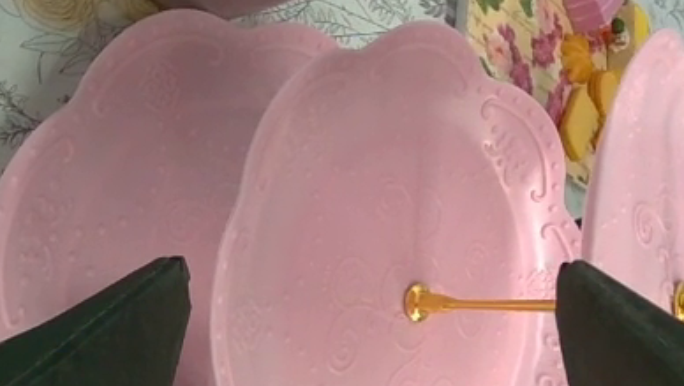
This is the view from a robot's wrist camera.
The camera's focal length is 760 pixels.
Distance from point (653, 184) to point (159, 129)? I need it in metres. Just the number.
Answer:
0.199
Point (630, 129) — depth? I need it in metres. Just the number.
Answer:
0.179
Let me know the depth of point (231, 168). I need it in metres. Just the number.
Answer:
0.347
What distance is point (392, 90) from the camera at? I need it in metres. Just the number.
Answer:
0.260
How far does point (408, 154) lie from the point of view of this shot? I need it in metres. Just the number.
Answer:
0.271
